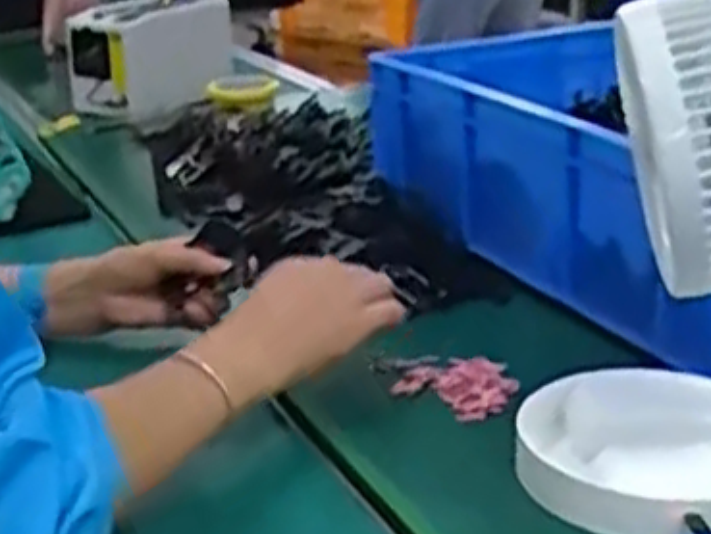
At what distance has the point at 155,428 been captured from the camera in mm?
702

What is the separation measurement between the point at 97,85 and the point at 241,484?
31.85 inches

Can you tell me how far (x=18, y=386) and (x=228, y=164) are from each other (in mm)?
545

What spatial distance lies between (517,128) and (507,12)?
132.2cm

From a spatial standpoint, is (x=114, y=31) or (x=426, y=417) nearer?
(x=426, y=417)

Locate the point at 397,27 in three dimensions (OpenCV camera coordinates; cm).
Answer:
(8.2, -46.7, 238.0)

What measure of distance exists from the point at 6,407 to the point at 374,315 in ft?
0.89

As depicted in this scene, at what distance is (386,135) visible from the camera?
3.518ft

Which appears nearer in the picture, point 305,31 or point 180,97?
point 180,97

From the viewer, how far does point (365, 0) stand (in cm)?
230.6

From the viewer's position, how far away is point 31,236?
1135 millimetres

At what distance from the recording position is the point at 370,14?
233.6cm

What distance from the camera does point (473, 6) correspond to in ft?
7.09

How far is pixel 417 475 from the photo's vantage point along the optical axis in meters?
0.73

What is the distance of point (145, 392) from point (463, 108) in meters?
0.37

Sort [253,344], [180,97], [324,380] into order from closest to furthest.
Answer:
[253,344] < [324,380] < [180,97]

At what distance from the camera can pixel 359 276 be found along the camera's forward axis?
31.66 inches

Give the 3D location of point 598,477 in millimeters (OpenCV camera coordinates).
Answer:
(135, 117, 682)

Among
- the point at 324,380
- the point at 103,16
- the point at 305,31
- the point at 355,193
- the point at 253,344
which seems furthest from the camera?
the point at 305,31

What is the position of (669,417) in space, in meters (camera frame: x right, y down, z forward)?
(0.182, 0.087, 0.713)

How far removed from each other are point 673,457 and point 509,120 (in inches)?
12.59

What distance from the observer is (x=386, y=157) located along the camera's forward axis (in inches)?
42.33

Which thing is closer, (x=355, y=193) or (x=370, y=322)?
(x=370, y=322)
